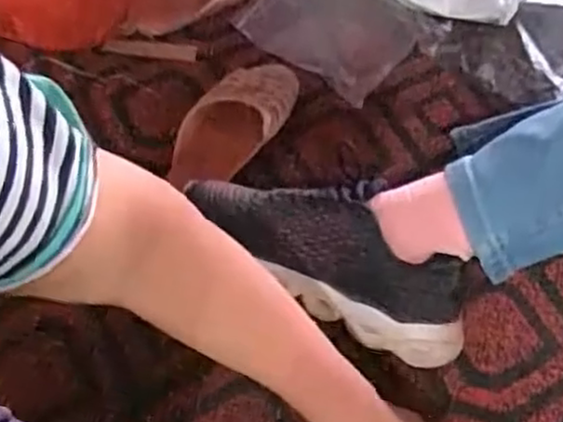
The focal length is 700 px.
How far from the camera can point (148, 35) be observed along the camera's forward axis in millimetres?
789

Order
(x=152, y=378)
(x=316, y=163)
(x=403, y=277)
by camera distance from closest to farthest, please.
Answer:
(x=403, y=277)
(x=152, y=378)
(x=316, y=163)

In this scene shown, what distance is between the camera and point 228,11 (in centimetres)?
79.6

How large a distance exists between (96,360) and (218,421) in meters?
0.124

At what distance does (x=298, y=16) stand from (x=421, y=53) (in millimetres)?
147

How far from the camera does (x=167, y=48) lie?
0.782m

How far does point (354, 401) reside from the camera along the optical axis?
1.407 feet

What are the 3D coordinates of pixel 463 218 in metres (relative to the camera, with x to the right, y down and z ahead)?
(0.143, 0.007, 0.536)

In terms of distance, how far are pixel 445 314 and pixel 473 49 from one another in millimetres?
327

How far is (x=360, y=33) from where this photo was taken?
0.779 meters

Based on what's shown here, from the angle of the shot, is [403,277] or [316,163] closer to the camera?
[403,277]

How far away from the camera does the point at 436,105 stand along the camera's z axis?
724 millimetres

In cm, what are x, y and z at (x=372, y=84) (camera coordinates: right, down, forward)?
(9.5, -13.0, 72.8)

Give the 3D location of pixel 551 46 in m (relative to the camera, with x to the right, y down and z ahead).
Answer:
(0.272, -0.164, 0.702)

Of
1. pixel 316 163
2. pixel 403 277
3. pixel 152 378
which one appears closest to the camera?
pixel 403 277

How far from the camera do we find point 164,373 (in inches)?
23.80

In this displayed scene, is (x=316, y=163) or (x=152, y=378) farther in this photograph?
(x=316, y=163)

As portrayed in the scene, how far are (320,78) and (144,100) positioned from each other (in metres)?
0.186

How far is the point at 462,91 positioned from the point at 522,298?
0.236 meters

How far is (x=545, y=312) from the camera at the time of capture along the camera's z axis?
600mm

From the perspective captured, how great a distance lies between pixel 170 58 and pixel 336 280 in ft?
1.166

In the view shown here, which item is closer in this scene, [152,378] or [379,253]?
[379,253]

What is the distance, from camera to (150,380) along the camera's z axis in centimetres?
60.2
